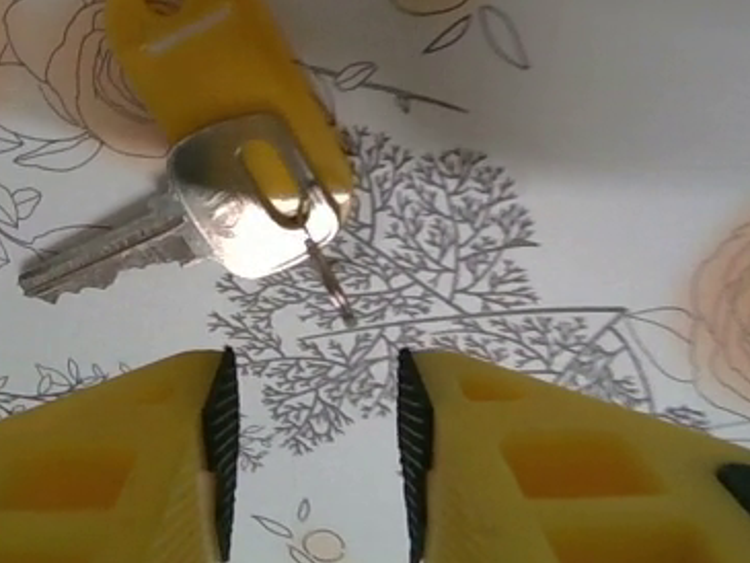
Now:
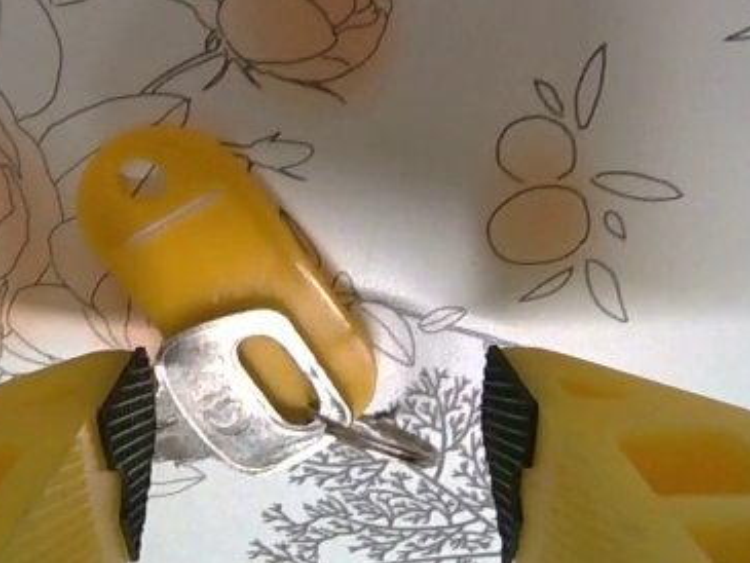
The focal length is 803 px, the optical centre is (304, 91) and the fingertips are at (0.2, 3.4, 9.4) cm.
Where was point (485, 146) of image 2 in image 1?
out of view
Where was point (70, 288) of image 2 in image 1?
[27, 66]
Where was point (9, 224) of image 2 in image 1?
out of view
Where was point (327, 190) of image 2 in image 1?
out of view
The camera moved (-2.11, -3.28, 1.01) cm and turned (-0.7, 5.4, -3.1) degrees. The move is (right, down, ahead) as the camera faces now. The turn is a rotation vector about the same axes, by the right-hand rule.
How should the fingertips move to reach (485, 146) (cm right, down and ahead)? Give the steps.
Match in image 1: out of view, so can't triangulate
Depth by eye ≈ 9.6 cm
Right of the camera = (x − centre x) × depth ÷ focal length = (485 − 304) × 9.6 ÷ 803 = 2.2 cm
Down from the camera = (y − centre y) × depth ÷ focal length = (146 − 91) × 9.6 ÷ 803 = 0.7 cm
Offset = (right, down, depth) − fingertips = (2.2, 0.7, 9.6) − (0.2, 3.4, 9.4) = (2.0, -2.7, 0.2) cm
Would closing now pinch that exact spot? no
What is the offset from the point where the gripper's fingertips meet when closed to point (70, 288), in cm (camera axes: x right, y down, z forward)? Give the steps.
Match in image 1: (27, 66)
Lens distortion: small
Without the rotation = (27, 66) rotated by (0.7, -5.4, 3.1) degrees = (-59, 37)
Parallax in y = 37 − 288 = -251 px
Pixels from centre = 37 − 91 = -54 px
Depth = (focal length × move down − pixels from centre × move ahead) ÷ parallax = (803 × (-3.28) − (-54) × 1.01) ÷ (-251) = (-2633.84 − (-54.54)) ÷ (-251) = -2579.3 ÷ (-251) = 10.3 cm
Right of the camera = (x − centre x) × depth ÷ focal length = (70 − 304) × 10.3 ÷ 803 = -3.0 cm
Down from the camera = (y − centre y) × depth ÷ focal length = (288 − 91) × 10.3 ÷ 803 = 2.5 cm
Offset = (right, down, depth) − fingertips = (-3.0, 2.5, 10.3) − (0.2, 3.4, 9.4) = (-3.2, -0.9, 0.9) cm
Would closing now pinch that exact spot? maybe
